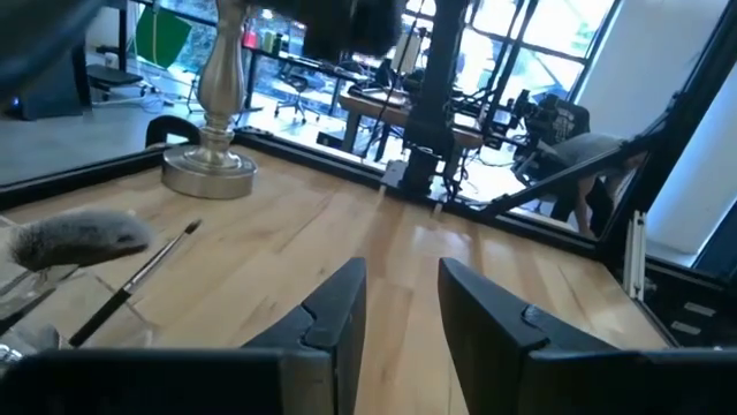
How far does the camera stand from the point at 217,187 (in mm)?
488

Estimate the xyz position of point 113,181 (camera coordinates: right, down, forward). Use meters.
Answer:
(-0.322, -0.037, 0.463)

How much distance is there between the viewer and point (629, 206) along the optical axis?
2.018 ft

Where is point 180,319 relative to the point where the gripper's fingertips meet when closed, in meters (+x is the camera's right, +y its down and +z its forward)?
(-0.160, 0.066, 0.181)

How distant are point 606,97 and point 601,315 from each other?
3576mm

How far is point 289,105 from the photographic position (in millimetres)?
4183

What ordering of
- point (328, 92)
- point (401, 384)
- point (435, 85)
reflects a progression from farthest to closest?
1. point (328, 92)
2. point (435, 85)
3. point (401, 384)

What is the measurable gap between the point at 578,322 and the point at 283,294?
34.9cm

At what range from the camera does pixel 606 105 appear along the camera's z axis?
3.343m

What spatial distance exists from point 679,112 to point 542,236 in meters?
0.273

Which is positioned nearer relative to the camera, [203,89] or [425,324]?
[425,324]

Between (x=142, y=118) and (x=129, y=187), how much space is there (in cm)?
347.6

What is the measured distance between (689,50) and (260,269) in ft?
13.583

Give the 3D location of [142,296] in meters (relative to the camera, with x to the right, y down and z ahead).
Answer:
(-0.187, 0.070, 0.302)

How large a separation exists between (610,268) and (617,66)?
135.03 inches

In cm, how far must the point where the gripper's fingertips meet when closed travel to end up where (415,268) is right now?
35.9

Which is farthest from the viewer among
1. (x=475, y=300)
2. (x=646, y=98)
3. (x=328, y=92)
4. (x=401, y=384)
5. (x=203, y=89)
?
(x=328, y=92)

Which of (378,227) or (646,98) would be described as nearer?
(378,227)

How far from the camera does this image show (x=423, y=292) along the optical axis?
0.418 meters

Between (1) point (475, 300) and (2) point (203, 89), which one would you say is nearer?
(1) point (475, 300)

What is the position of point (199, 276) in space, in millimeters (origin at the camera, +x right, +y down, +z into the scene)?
(-159, 60, 344)

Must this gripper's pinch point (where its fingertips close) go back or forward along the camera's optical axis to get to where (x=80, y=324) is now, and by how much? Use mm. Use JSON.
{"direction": "forward", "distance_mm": 153}

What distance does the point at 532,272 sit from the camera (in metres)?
0.538

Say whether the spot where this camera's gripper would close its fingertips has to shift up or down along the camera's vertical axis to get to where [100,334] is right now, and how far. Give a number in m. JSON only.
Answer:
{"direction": "down", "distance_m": 0.068}

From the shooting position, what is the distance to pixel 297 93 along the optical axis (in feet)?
13.510

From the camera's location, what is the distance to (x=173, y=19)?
4.038 meters

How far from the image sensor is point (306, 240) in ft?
1.499
